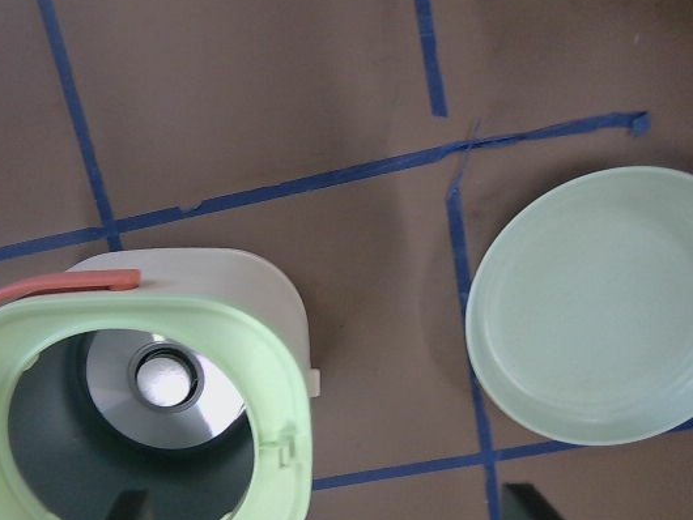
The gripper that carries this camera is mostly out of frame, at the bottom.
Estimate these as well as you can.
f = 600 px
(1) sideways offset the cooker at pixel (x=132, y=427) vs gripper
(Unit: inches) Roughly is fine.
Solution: 4 in left
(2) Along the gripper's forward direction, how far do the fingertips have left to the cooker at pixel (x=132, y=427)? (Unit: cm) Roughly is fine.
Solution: 26 cm
